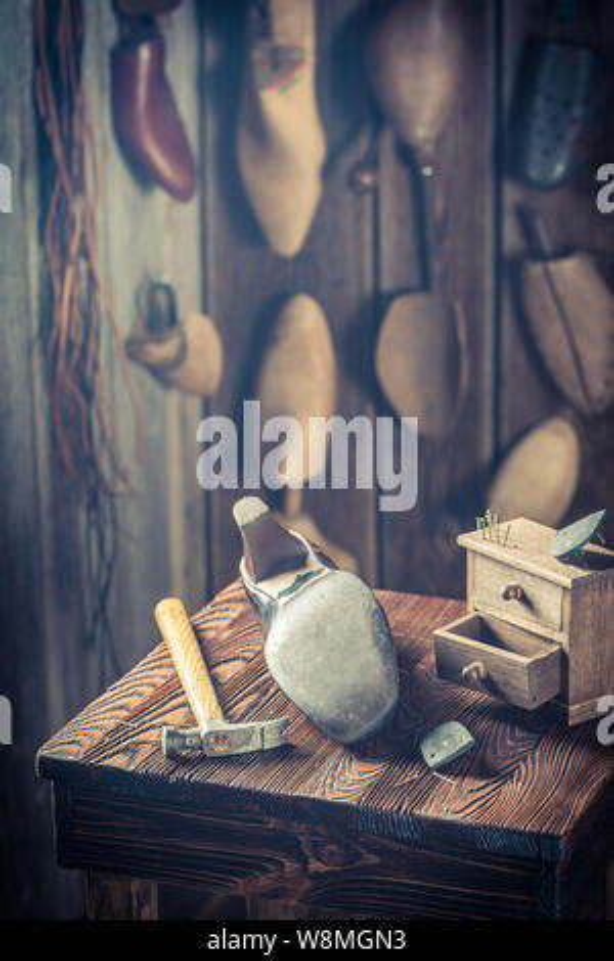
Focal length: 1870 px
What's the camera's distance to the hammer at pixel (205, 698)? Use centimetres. Roughly 168.5 cm
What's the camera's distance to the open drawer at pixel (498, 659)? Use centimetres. Roughly 164.7 cm
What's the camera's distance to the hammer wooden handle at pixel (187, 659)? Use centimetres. Roughly 176.2 cm
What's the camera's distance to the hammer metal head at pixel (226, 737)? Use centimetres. Roughly 160.6 cm
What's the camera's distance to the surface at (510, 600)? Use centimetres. Roughly 169.7 cm
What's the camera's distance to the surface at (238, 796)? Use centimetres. Roughly 157.3 cm
